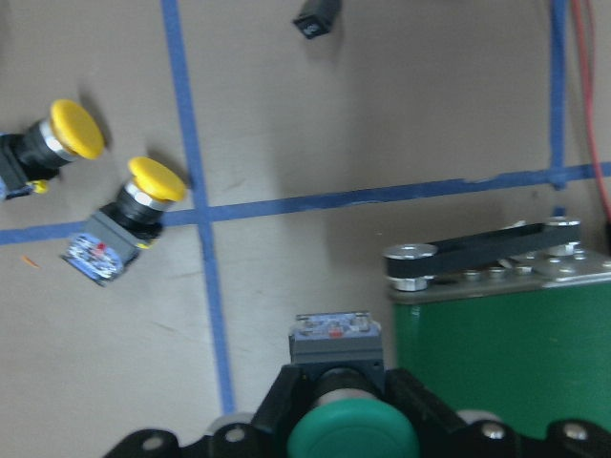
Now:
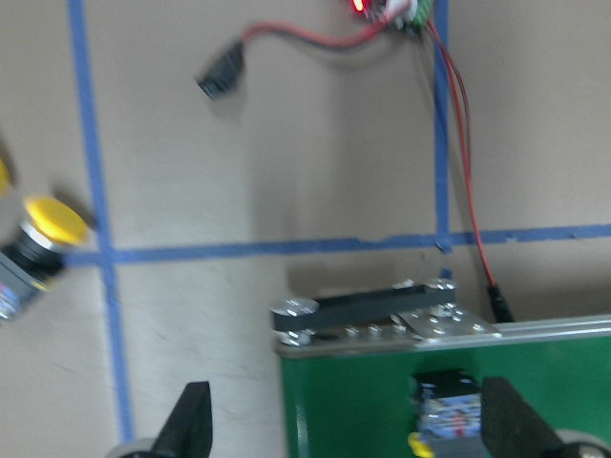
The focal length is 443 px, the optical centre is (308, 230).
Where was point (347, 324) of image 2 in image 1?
[464, 268]
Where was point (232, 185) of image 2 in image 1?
[325, 130]
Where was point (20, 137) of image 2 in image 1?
[110, 96]
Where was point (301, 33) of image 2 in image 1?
out of view
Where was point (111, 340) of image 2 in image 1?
[212, 297]
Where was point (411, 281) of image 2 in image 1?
[523, 222]
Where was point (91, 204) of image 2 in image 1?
[185, 162]
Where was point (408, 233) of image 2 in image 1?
[517, 170]
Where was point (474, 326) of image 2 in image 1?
[605, 263]
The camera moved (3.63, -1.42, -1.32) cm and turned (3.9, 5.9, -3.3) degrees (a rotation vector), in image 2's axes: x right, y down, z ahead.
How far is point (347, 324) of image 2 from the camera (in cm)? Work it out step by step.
Same point in image 1: (464, 268)
Lens distortion: small
Without the rotation = (464, 268) rotated by (-3.9, -5.9, 3.3) degrees = (412, 304)
Shift in x = 412 - 347 = 65 px
Pixels from centre = 412 - 308 = 104 px
Depth = (focal length * move right - pixels from centre * move ahead) / shift = (443 * 3.63 - 104 * (-1.32)) / 65 = (1608.09 - (-137.28)) / 65 = 1745.37 / 65 = 26.9 cm
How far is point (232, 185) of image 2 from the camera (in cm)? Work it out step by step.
Same point in image 1: (325, 130)
Lens distortion: small
Without the rotation = (325, 130) rotated by (-3.9, -5.9, 3.3) degrees = (284, 161)
Shift in x = 284 - 232 = 52 px
Pixels from centre = 284 - 308 = -24 px
Depth = (focal length * move right - pixels from centre * move ahead) / shift = (443 * 3.63 - (-24) * (-1.32)) / 52 = (1608.09 - 31.68) / 52 = 1576.41 / 52 = 30.3 cm
